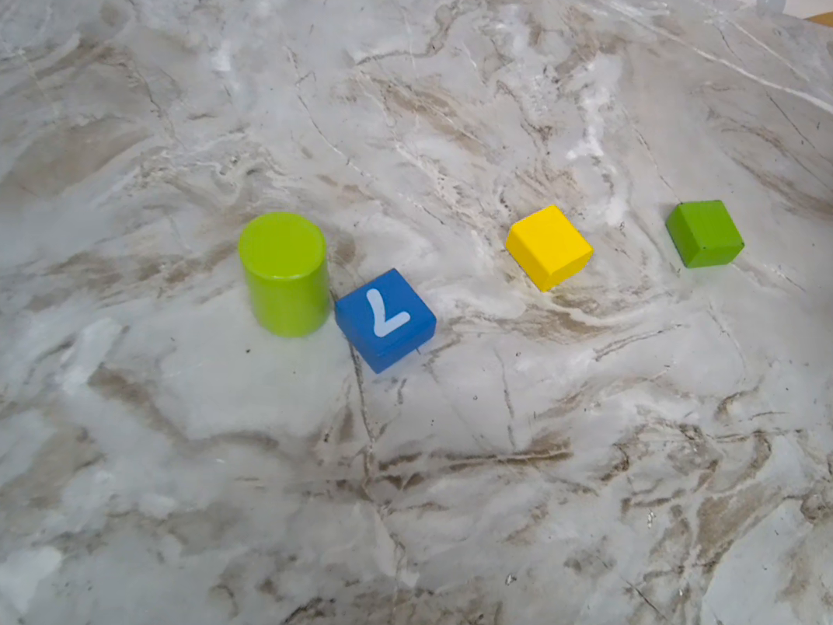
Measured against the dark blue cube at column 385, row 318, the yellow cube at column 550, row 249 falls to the right in the image.
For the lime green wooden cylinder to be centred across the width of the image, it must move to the right.
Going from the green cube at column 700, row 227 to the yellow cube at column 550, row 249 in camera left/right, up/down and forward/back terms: 3.2 in to the left, 0.7 in down and 1.2 in back.
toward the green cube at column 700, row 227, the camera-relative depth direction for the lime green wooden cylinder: farther
